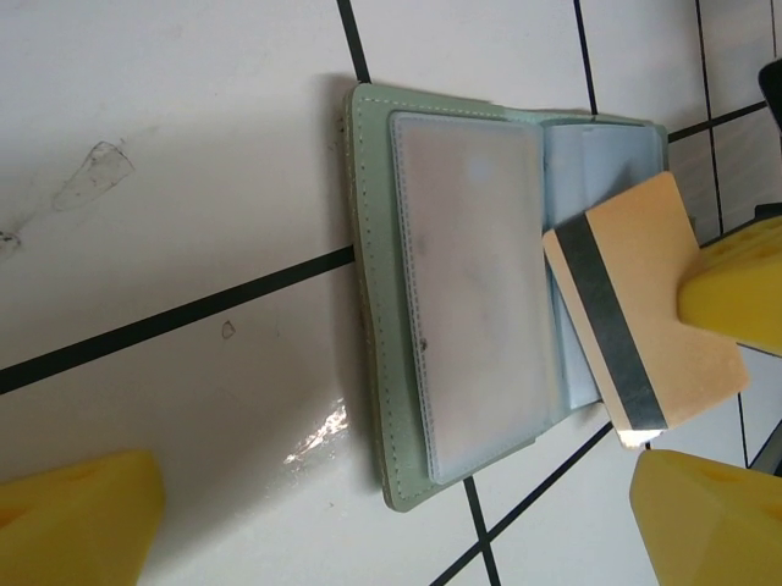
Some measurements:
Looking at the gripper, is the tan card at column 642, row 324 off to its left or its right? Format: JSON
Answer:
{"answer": "right"}
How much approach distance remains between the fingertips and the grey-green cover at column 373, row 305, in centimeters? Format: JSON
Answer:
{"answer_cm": 3.6}
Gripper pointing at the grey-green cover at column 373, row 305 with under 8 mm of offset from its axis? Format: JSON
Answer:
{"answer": false}
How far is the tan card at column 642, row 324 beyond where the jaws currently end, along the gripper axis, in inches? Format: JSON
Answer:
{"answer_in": 3.1}
